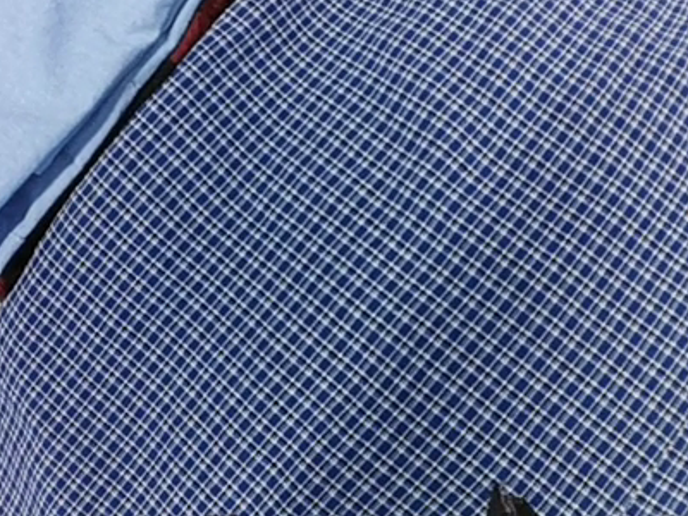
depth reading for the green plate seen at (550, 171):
No green plate in this image.
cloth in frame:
True.
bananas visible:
False.
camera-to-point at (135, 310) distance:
0.217 m.
